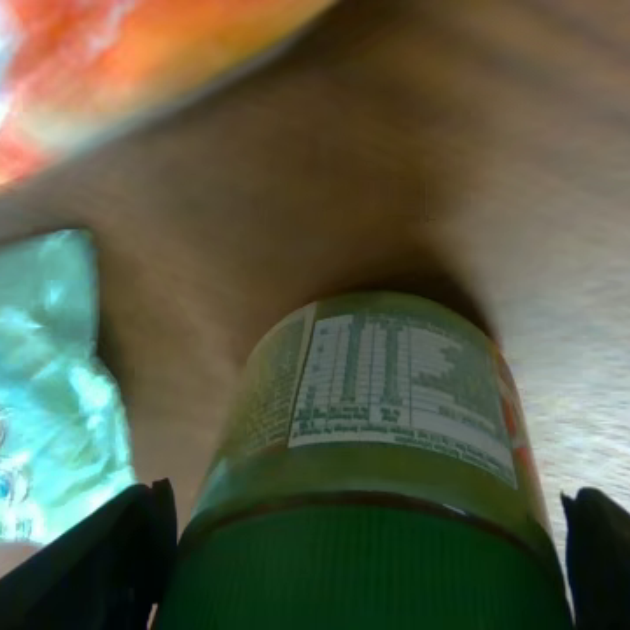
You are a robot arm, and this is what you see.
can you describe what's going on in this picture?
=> a green-capped container with a printed label sits between two dark gripper fingers, seen from above. off to the left there's a shiny teal packet, and a blurry orange and red item is in the top corner. everything is over a brownish surface that looks a bit like wood.
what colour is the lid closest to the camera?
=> the lid is green.
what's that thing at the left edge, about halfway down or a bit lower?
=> a shiny, crinkly plastic packet
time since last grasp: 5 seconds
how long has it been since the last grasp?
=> 5 seconds
